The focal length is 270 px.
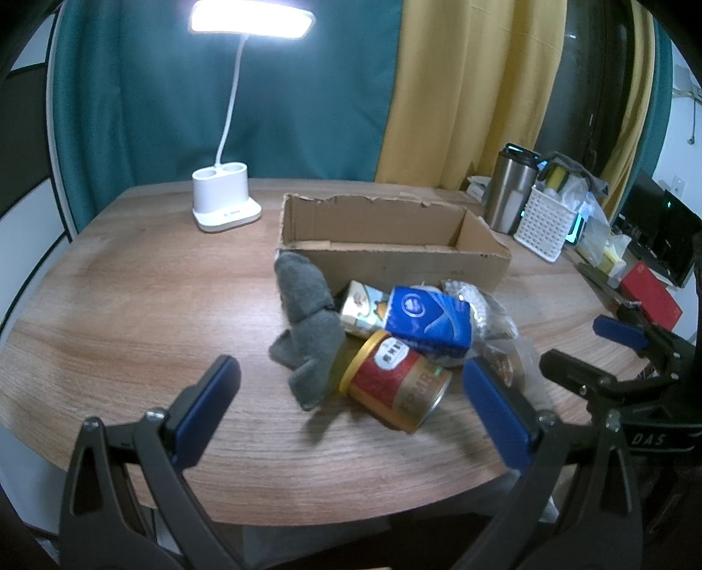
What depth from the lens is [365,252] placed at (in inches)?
9.19

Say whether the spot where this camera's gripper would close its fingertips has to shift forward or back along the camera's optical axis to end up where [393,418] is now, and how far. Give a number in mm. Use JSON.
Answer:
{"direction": "forward", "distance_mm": 28}

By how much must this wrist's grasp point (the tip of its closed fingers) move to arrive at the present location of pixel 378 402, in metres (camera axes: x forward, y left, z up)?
(0.031, -0.019, -0.042)

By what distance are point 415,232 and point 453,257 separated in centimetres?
12.3

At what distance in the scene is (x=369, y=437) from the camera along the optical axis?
0.571ft

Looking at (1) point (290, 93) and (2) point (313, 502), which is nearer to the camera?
(2) point (313, 502)

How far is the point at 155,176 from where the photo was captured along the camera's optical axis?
0.46 metres

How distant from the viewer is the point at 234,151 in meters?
0.48

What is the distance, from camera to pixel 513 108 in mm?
474

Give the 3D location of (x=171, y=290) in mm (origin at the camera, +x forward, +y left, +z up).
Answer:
(254, 199, -8)

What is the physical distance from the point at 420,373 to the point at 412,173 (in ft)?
1.77

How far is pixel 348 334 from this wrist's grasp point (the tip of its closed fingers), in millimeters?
113

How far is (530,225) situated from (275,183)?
0.52 metres

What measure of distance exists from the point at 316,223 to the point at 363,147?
301mm

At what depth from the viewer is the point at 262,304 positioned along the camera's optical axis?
10.32 inches

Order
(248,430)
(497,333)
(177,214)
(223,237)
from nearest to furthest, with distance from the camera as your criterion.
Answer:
(248,430), (497,333), (223,237), (177,214)

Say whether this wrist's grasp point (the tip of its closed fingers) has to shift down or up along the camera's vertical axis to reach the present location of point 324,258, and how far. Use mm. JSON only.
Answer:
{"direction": "up", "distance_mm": 57}

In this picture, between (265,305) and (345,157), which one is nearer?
(265,305)

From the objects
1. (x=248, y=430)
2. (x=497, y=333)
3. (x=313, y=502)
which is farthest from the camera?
(x=497, y=333)

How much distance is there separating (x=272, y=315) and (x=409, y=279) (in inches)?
5.53

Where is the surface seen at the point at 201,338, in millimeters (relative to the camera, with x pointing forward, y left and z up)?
(217, 136, -50)

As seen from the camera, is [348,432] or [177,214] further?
[177,214]

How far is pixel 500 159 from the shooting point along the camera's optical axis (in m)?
0.40

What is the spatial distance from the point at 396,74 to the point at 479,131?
28.3 centimetres

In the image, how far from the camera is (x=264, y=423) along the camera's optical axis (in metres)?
0.17

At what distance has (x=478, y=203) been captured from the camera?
0.59 metres

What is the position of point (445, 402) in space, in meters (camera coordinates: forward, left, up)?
(0.202, -0.081, -0.100)
